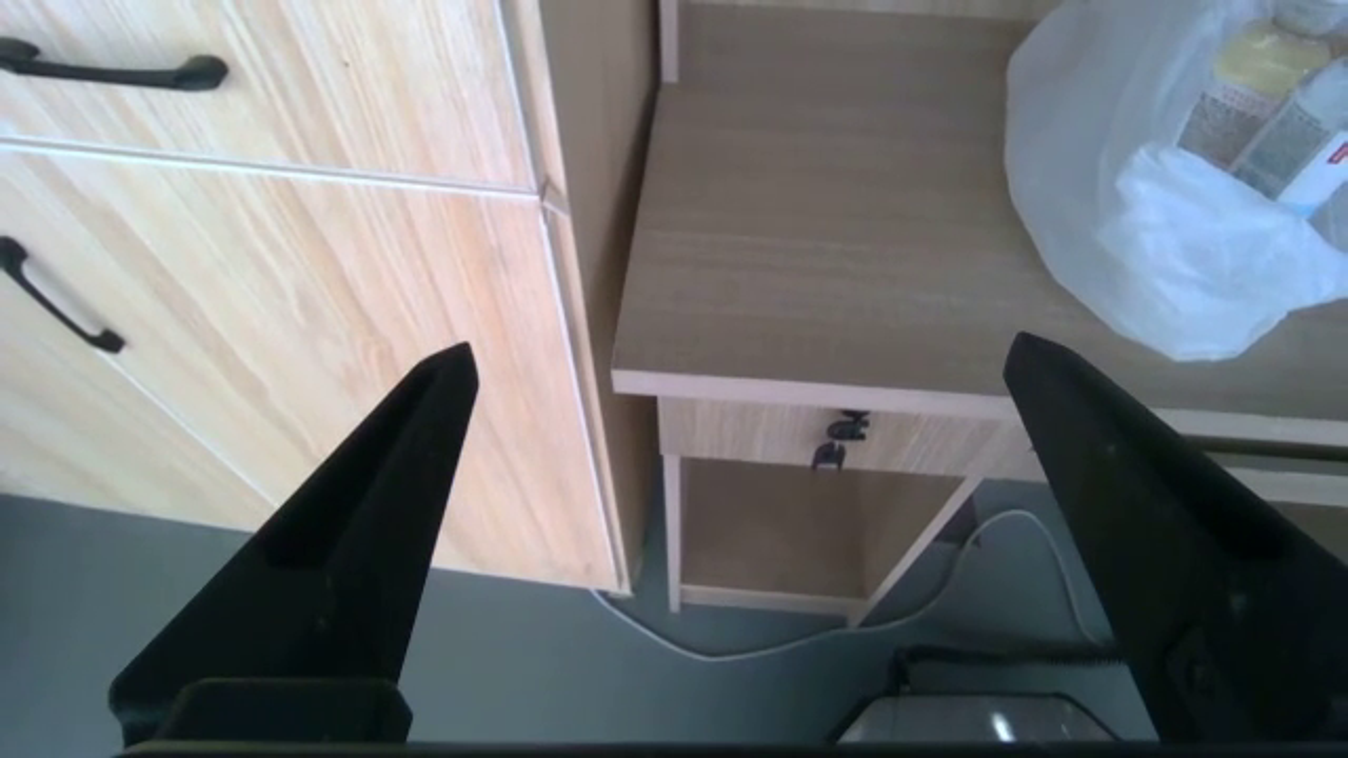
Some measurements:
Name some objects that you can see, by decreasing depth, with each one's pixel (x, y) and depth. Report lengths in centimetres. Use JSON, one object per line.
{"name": "light wood cabinet", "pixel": [833, 276], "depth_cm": 52.8}
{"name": "clear plastic bottle", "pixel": [1260, 66], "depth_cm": 44.8}
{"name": "light wood cabinet", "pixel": [365, 192], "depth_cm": 43.1}
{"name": "white plastic bag", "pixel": [1182, 257], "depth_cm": 41.9}
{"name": "clear plastic bottle", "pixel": [1298, 158], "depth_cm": 41.3}
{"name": "black metal object", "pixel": [192, 81], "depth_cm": 36.4}

